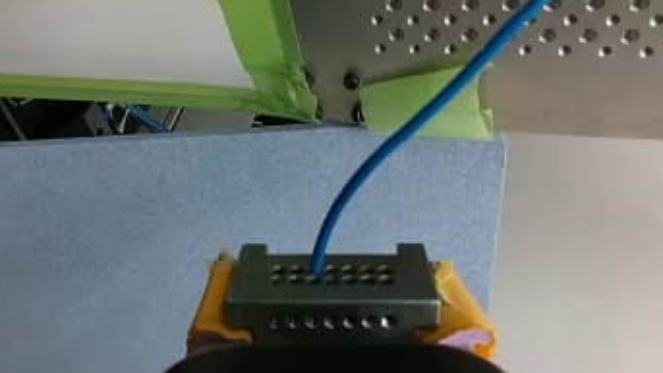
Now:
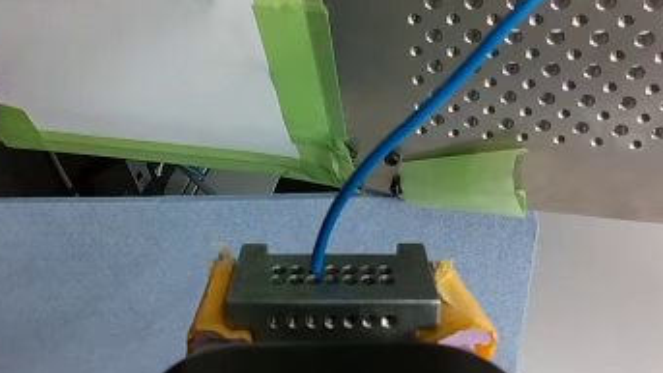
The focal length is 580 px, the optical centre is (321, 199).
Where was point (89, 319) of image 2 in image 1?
[47, 274]
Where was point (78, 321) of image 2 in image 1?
[35, 277]
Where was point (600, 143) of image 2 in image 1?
[567, 52]
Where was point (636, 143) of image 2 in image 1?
[606, 50]
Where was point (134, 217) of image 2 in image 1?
[82, 160]
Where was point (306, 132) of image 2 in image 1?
[259, 58]
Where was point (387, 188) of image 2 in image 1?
[348, 116]
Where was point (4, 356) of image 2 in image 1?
out of view
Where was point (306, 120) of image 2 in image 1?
[258, 43]
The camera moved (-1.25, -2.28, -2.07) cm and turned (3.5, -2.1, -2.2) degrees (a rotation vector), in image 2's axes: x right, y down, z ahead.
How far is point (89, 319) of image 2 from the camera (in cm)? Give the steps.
Same point in image 1: (47, 274)
Lens distortion: small
Corrected for the turn = (47, 274) rotated by (-3.5, 2.1, 2.2) degrees = (67, 299)
Parallax in x = 67 - 89 = -22 px
Pixels from centre = 67 - 321 = -254 px
Depth = (focal length * move right - pixels from centre * move ahead) / parallax = (580 * (-1.25) - (-254) * (-2.07)) / (-22) = (-725 - 525.78) / (-22) = -1250.78 / (-22) = 56.9 cm
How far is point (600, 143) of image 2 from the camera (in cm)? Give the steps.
Same point in image 1: (567, 52)
Lens distortion: small
Corrected for the turn = (567, 52) rotated by (-3.5, 2.1, 2.2) degrees = (594, 97)
Parallax in y = 97 - 143 = -46 px
Pixels from centre = 97 - 199 = -102 px
Depth = (focal length * move down - pixels from centre * move ahead) / parallax = (580 * (-2.28) - (-102) * (-2.07)) / (-46) = (-1322.4 - 211.14) / (-46) = -1533.54 / (-46) = 33.3 cm
